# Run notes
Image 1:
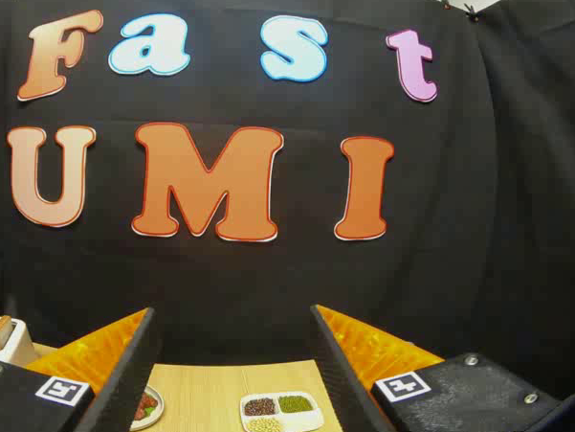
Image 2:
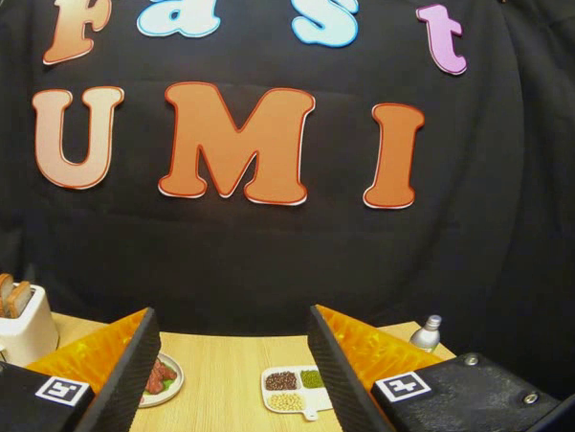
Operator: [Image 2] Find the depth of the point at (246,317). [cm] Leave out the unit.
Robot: 80.1
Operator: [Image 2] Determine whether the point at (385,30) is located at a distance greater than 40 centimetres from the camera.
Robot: yes
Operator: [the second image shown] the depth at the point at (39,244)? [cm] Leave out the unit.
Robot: 70.3
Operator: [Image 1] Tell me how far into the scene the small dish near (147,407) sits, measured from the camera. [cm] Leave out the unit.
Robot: 47.2
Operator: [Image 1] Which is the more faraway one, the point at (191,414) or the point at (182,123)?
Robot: point at (182,123)
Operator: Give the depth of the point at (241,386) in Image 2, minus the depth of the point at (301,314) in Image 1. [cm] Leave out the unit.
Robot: -27.0
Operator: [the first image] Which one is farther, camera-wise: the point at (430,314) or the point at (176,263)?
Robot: point at (430,314)
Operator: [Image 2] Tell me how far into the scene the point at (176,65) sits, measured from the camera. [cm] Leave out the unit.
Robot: 64.7
